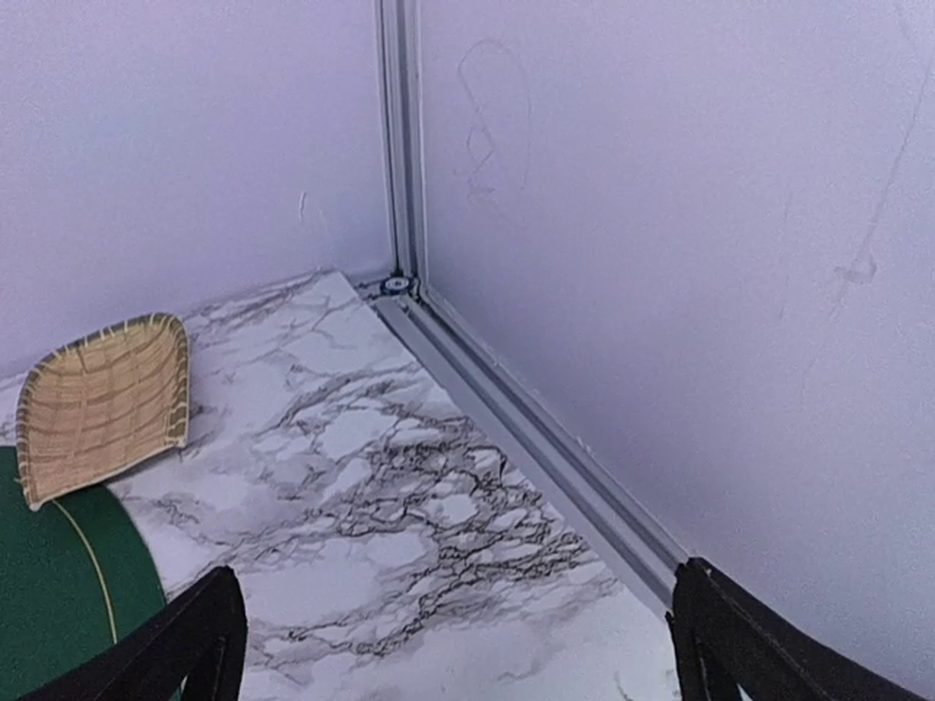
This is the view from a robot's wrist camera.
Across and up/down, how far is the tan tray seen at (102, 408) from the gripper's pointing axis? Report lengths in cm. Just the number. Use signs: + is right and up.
-29.5, -11.2
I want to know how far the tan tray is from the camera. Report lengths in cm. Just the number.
34.9
